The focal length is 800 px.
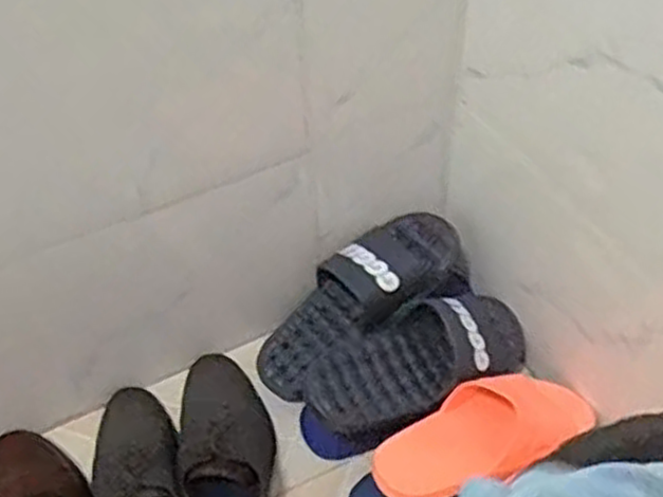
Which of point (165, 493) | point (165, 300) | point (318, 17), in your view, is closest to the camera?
point (318, 17)

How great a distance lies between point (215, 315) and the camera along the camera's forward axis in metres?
0.922

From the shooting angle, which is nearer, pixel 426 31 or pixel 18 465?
pixel 426 31

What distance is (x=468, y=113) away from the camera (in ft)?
2.790

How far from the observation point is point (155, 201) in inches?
30.22

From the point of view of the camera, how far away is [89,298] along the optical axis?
2.650 feet

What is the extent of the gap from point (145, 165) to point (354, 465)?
400 millimetres

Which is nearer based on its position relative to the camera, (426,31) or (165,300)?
(426,31)

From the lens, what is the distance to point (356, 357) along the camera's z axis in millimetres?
865

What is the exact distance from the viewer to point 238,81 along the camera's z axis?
29.07 inches

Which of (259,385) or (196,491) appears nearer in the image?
(196,491)

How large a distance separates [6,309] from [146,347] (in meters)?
0.185

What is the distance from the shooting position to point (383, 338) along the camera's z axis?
86.8 cm

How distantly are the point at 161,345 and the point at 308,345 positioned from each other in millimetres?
169

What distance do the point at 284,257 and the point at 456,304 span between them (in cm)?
19.6

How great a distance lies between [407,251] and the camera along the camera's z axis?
912 millimetres

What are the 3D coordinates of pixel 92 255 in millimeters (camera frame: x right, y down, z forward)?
(-233, 7, 767)

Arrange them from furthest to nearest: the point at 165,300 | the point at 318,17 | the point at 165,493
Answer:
the point at 165,300
the point at 165,493
the point at 318,17

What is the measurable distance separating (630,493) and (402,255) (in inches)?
23.56

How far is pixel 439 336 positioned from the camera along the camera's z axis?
33.87 inches

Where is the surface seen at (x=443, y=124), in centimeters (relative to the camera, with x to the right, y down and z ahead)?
(11.9, -13.3, 86.8)

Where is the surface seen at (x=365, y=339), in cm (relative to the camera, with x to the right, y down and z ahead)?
(3.6, 9.8, 86.8)

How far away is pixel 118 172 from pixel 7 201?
10.3cm
